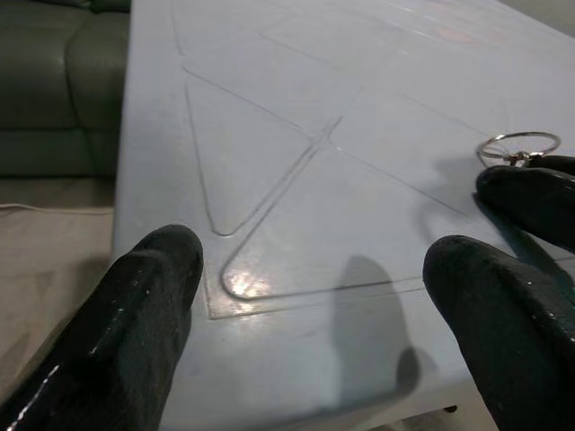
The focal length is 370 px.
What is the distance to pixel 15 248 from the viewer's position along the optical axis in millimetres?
875

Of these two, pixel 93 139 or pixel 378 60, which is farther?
pixel 93 139

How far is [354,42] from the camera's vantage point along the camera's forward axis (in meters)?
0.357

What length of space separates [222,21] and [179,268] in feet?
1.013

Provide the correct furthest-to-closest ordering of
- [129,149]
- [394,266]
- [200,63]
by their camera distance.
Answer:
[200,63], [129,149], [394,266]

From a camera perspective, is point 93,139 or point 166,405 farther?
point 93,139

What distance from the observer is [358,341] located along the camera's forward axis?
0.360 feet

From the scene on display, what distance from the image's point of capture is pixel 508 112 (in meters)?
0.292

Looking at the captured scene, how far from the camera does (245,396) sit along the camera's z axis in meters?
0.091

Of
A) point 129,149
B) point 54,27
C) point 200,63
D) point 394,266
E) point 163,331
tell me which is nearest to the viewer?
point 163,331

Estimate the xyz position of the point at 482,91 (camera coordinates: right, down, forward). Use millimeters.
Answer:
(169, -110, 321)

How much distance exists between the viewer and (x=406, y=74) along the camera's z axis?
0.314 meters

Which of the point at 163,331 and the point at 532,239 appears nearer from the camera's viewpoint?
the point at 163,331

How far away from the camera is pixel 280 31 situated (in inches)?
13.20

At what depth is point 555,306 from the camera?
0.204ft

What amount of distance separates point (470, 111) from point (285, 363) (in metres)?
0.254

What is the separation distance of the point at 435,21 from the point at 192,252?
0.549 metres

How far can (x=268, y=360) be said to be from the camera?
98mm

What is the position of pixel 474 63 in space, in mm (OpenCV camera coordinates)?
(196, -163, 388)

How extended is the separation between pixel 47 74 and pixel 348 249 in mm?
930

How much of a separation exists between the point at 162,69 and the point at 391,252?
0.591 ft

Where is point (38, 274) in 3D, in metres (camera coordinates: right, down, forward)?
(-0.595, 0.139, 0.852)
